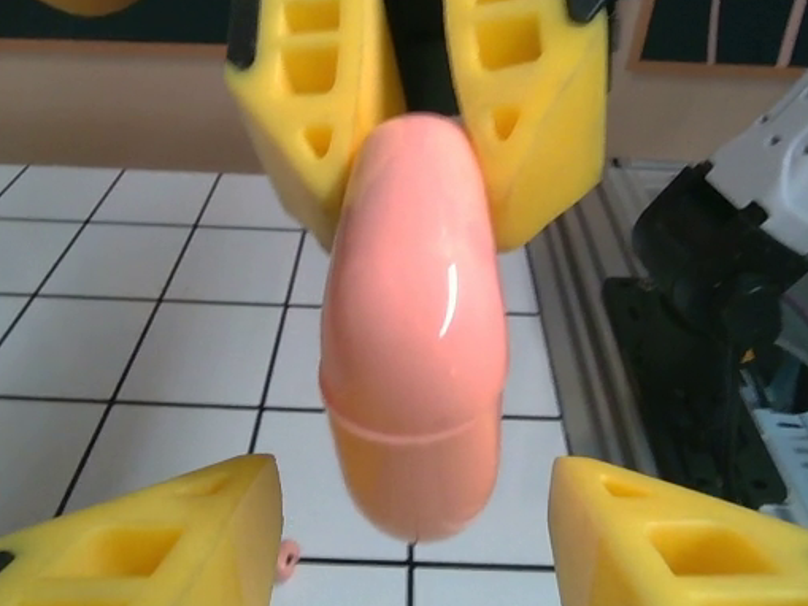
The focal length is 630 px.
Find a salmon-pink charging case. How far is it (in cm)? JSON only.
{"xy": [413, 357], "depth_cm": 6.3}
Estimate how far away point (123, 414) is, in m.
0.407
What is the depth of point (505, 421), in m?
0.413
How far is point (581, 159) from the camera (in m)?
0.108
